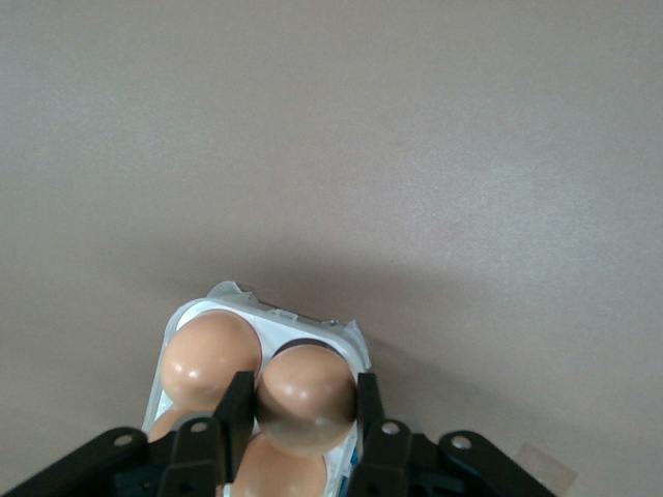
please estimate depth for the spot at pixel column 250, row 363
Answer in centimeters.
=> 17.6
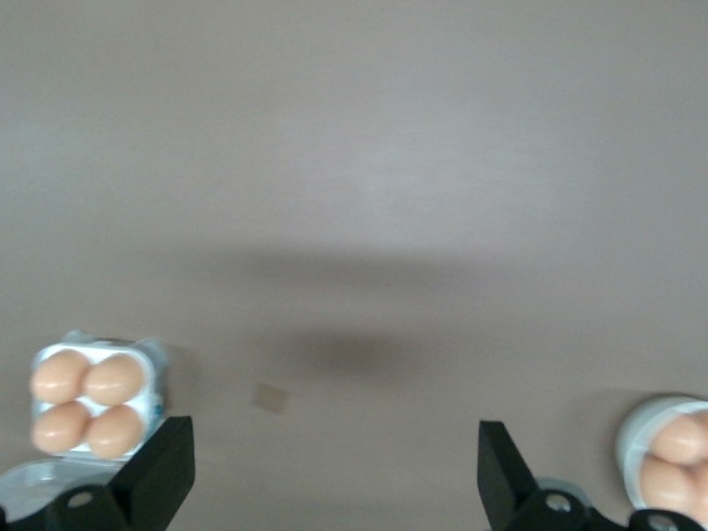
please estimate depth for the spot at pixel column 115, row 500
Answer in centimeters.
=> 11.4
